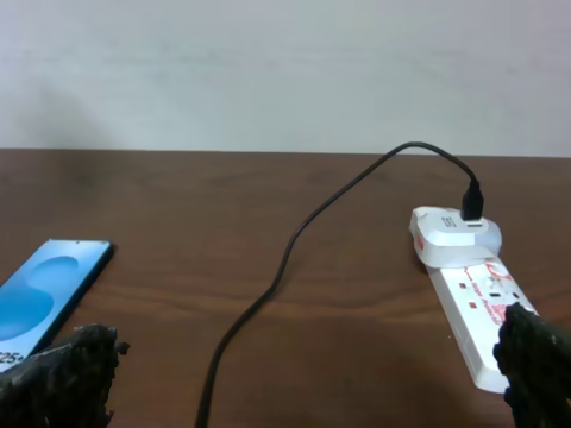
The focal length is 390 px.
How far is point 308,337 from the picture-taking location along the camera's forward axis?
0.304 metres

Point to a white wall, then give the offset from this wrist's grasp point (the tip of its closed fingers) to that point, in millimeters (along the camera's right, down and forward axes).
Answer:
(274, 71), offset (-18, -242, 467)

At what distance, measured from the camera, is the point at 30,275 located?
35.5cm

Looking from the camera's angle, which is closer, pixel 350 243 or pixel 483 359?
pixel 483 359

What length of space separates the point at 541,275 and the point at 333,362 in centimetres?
22.9

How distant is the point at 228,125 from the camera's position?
60.9cm

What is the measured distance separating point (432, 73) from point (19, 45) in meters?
0.601

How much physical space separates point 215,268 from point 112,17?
0.404m

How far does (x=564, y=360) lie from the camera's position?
0.070m

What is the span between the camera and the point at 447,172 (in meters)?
0.547

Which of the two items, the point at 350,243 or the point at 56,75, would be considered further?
the point at 56,75

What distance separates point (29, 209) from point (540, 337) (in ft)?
1.754

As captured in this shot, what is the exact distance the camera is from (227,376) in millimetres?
275

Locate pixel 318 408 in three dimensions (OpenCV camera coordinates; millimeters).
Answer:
(22, 128, 254)

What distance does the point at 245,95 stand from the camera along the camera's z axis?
1.914ft

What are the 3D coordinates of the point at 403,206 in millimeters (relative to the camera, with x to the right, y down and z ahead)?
(146, -10, 471)

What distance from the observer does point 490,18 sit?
51.0cm

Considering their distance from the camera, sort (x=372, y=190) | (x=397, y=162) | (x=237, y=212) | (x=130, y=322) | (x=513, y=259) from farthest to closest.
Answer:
(x=397, y=162) > (x=372, y=190) > (x=237, y=212) > (x=513, y=259) > (x=130, y=322)
